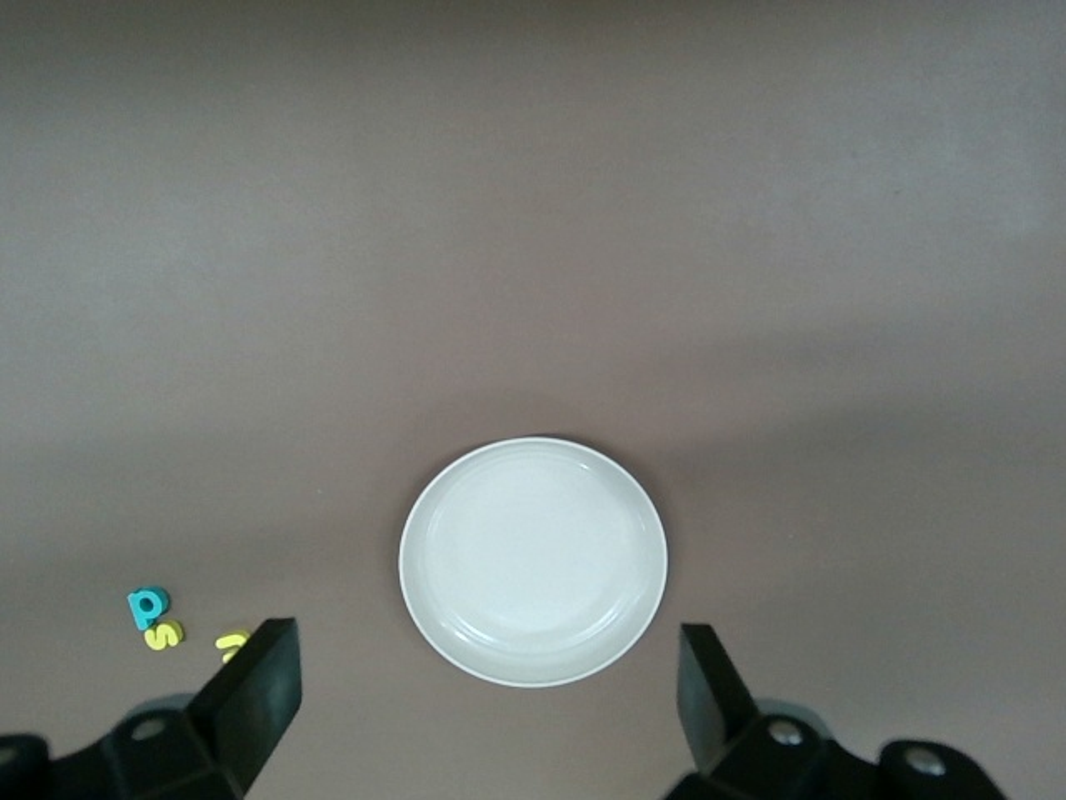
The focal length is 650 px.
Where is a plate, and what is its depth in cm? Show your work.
Location: (535, 542)
Edge pixels: (400, 561), (667, 561)
Apparent span = 667 − 400 = 267 px
Actual span ≈ 20.0 cm
Depth = focal length × actual span / apparent span = 650 × 20.0 / 267 = 48.7 cm
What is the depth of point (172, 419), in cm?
47.5
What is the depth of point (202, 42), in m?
0.43
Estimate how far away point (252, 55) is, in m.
0.43
